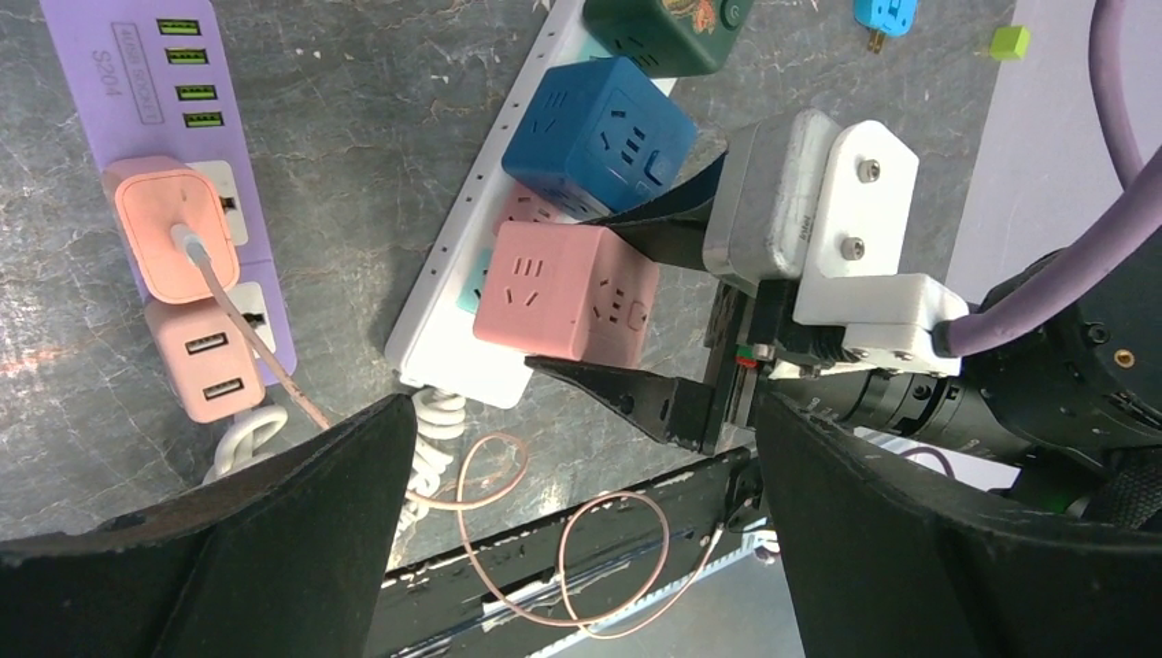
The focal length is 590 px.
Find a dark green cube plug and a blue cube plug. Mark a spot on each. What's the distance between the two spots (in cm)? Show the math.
Dark green cube plug: at (676, 34), depth ≈ 26.9 cm
Blue cube plug: at (603, 140), depth ≈ 26.0 cm
Difference across the image ≈ 6.2 cm
Depth difference = 26.9 - 26.0 = 0.9 cm
Total distance = √(difference across the image² + depth difference²) = √(6.2² + 0.9²) = 6.3 cm
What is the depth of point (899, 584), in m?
0.080
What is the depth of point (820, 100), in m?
0.477
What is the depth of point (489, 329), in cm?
27.3
